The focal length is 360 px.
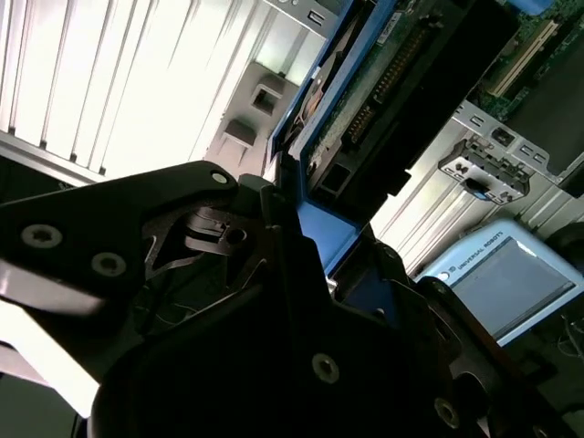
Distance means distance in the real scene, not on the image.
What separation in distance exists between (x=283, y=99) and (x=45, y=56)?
0.285 meters

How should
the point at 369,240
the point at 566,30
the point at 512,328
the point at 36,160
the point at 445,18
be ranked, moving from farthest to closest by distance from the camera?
the point at 512,328, the point at 36,160, the point at 566,30, the point at 369,240, the point at 445,18

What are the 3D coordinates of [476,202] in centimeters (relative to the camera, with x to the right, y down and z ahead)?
(26.9, -2.2, 51.9)

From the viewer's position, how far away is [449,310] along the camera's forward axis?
114mm

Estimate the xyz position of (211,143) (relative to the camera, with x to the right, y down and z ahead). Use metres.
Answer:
(-0.103, -0.096, 0.469)

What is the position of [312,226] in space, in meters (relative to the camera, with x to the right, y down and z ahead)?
(0.008, 0.003, 0.132)

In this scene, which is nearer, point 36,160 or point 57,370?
point 57,370

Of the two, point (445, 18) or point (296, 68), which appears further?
point (296, 68)

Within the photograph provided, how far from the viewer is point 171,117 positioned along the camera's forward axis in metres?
0.458

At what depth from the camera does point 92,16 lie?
1.311 feet

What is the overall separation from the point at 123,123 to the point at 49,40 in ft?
0.380

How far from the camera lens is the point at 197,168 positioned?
4.18 inches

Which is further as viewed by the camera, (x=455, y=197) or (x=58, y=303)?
(x=455, y=197)

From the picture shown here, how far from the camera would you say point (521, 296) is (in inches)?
22.45

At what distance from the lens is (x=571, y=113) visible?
0.342 metres

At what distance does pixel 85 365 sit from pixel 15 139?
21.29 inches

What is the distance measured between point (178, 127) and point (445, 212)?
39.3 cm

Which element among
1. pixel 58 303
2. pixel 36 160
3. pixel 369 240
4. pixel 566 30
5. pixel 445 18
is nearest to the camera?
pixel 58 303

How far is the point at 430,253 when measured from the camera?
0.566m

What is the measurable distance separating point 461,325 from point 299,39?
0.383m

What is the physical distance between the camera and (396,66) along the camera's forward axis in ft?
0.383

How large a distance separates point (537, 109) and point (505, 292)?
30.0cm

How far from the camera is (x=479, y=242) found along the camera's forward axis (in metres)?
0.510
